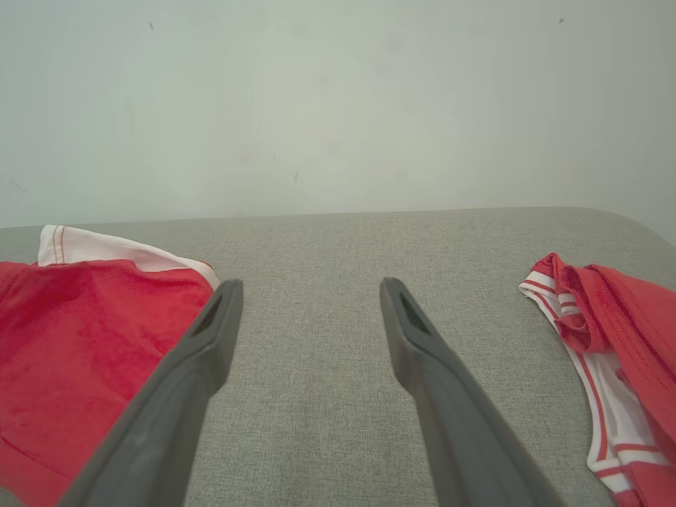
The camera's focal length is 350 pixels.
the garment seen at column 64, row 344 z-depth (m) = 0.21
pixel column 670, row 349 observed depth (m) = 0.19
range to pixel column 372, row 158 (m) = 0.53
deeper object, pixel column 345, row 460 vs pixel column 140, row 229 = pixel column 140, row 229
